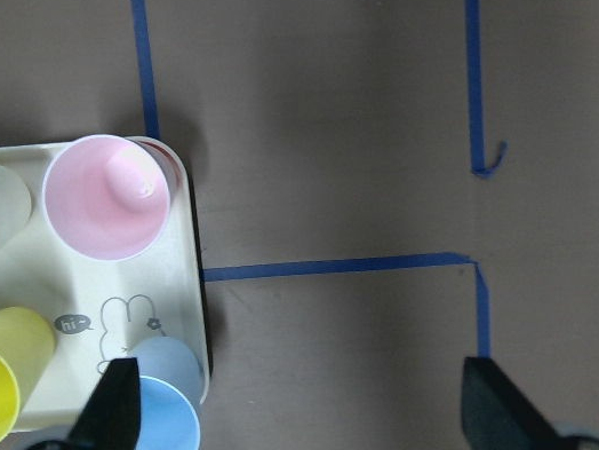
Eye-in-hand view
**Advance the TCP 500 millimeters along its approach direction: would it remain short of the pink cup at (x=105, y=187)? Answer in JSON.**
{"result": false}

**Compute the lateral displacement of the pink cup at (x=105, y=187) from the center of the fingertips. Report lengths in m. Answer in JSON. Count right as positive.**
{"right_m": -0.128}

